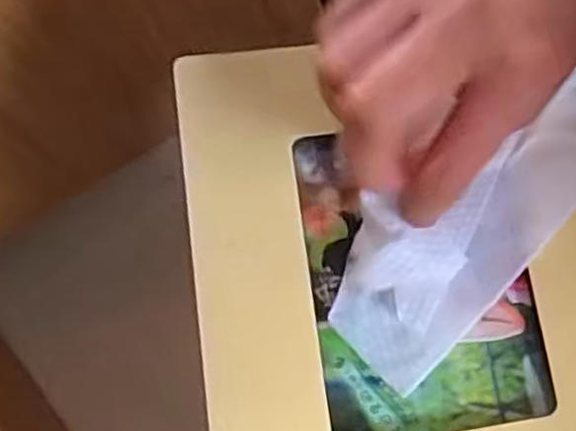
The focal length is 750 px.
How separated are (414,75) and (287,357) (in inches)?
4.41

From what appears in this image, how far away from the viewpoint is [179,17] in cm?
56.5

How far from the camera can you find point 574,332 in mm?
261

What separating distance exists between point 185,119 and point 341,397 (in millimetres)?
119

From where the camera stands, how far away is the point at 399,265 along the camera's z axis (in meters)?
0.267

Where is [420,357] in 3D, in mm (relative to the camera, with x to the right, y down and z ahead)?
(48, 51, 265)

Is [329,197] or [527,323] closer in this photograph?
[527,323]

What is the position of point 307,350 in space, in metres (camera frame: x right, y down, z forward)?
(0.008, 0.049, 0.273)

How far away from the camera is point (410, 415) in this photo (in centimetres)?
26.1

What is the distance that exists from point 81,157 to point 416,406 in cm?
44.4

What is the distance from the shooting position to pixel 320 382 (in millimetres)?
267

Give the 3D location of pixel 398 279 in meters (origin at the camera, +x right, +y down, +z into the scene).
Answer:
(0.039, 0.023, 0.265)

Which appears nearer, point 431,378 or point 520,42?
point 520,42

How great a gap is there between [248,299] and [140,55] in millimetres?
342

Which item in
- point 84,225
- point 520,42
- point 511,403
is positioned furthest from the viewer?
point 84,225

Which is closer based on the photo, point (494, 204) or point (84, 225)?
point (494, 204)

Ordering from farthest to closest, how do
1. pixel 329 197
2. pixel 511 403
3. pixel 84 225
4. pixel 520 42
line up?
pixel 84 225 > pixel 329 197 > pixel 511 403 > pixel 520 42

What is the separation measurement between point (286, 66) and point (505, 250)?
0.113m

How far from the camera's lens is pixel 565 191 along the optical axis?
27.1 centimetres

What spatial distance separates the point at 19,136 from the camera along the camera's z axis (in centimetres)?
59.4

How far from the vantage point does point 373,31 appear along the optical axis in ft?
0.742

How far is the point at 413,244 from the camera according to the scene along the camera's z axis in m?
0.269

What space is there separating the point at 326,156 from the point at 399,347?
8.1 cm
